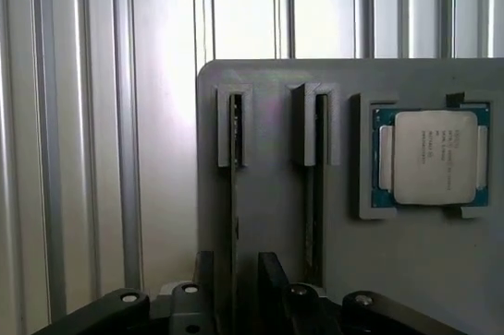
Q1. Could you estimate how far the square silver-capped processor chip is from the camera? Roughly is fine. Tell me briefly.
A1. That's 6 in.

Q2. Is the square silver-capped processor chip small enough across to fit a 2.3 in opening?
A2. yes

